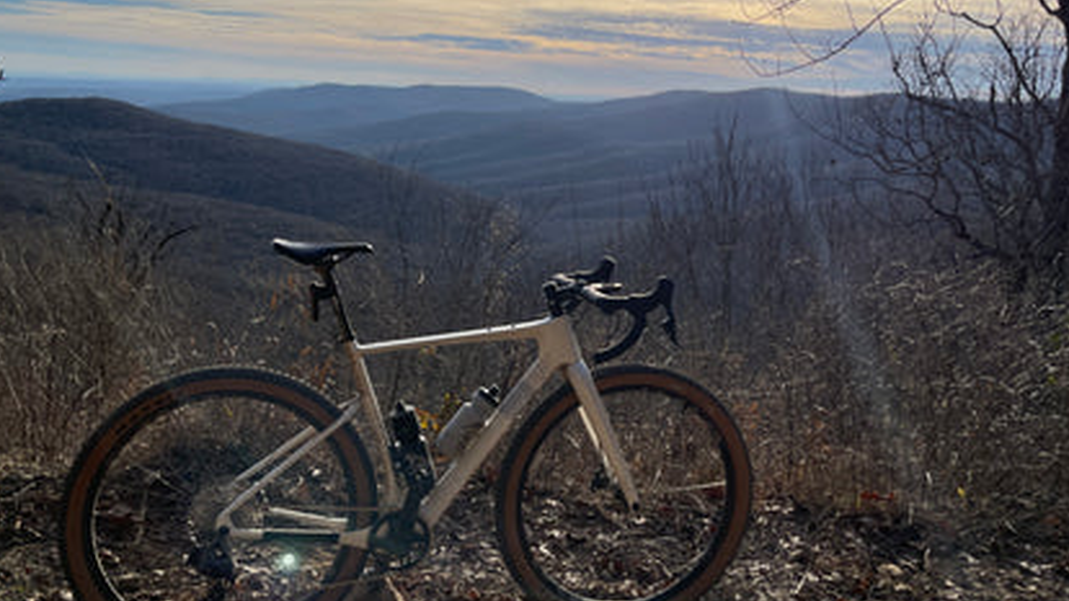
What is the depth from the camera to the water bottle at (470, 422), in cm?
279.4
